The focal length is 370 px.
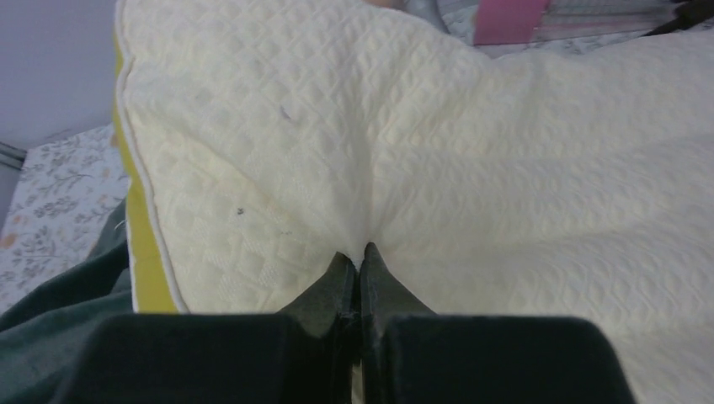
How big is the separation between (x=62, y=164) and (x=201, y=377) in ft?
2.664

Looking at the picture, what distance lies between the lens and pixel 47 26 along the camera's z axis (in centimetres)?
47.4

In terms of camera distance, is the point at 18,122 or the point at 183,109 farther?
the point at 18,122

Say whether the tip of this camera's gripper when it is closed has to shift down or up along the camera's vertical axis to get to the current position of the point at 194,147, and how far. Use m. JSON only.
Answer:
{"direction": "up", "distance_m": 0.042}

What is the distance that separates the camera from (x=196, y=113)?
0.513 ft

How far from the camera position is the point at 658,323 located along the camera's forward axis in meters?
0.184

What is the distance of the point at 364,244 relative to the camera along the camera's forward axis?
0.473 ft

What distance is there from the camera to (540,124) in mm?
233

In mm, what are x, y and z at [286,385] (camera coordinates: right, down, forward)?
(-7, 16, 32)

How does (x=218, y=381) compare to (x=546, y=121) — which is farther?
(x=546, y=121)

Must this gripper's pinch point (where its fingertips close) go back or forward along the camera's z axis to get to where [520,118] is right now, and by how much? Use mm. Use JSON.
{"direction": "forward", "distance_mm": 80}

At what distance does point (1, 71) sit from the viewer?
53.1 centimetres

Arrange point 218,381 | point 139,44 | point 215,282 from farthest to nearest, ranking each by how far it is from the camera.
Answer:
point 139,44 → point 215,282 → point 218,381

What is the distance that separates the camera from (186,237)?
143 millimetres

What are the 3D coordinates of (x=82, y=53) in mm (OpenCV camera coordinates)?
(-400, -213, 515)

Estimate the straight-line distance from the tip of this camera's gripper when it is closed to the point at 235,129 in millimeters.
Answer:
74

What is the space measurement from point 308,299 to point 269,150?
0.087 metres

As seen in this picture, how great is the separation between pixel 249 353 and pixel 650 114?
30.0 centimetres

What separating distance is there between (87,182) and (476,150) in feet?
2.161

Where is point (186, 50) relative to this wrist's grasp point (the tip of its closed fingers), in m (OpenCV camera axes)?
(-0.082, -0.090, 0.021)

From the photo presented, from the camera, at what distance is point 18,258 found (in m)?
0.593

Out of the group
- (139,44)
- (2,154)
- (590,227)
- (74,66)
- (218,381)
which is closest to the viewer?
(218,381)

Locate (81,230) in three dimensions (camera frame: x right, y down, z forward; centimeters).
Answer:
(-44.3, 4.3, 56.9)

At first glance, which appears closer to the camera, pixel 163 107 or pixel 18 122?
pixel 163 107

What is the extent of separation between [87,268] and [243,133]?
1.310 feet

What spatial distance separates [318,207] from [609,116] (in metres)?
0.210

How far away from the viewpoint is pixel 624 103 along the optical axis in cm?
24.3
